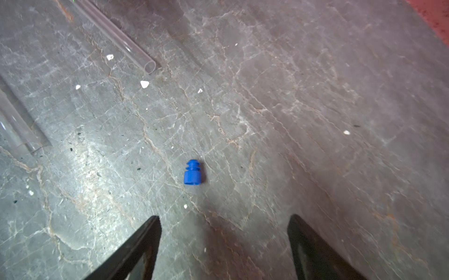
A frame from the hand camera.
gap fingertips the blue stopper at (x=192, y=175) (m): 0.055
